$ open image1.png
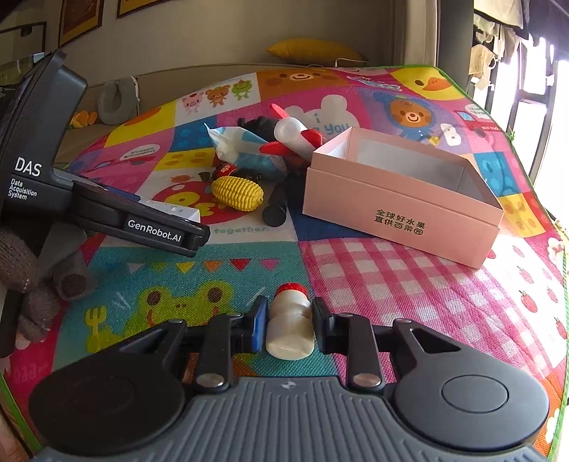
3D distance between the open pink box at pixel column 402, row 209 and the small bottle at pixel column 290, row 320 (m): 0.162
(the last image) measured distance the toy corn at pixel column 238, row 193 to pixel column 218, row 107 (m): 0.352
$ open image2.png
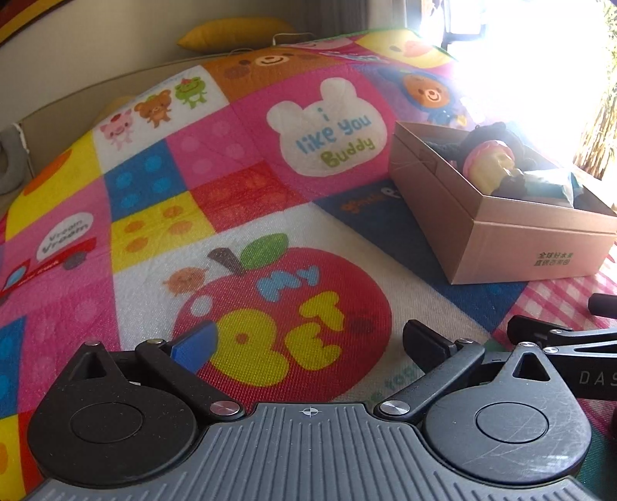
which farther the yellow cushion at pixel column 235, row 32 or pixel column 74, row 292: yellow cushion at pixel column 235, row 32
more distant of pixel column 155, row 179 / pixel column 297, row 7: pixel column 297, row 7
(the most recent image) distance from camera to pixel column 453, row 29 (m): 2.016
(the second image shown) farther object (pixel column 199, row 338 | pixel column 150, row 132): pixel column 150, row 132
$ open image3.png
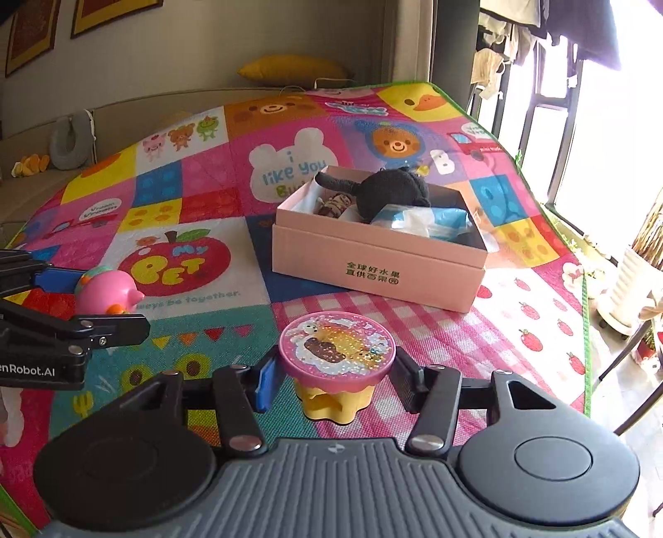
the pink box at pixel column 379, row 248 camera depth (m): 0.266
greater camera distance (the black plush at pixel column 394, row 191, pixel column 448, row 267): black plush at pixel column 394, row 191
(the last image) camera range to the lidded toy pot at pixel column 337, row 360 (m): 0.107
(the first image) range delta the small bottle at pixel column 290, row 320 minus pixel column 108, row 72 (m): -1.157
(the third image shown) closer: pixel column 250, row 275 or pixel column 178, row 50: pixel column 250, row 275
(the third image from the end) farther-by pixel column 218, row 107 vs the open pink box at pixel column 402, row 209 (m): 0.275
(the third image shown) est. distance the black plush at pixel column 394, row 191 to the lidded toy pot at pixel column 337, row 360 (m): 0.280
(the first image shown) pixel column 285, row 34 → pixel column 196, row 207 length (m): 1.285
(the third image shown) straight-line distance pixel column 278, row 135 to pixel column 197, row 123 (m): 0.184
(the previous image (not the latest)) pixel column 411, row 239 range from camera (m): 0.229
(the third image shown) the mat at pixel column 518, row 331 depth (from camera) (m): 0.267
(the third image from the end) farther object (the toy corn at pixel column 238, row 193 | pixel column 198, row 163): pixel column 198, row 163
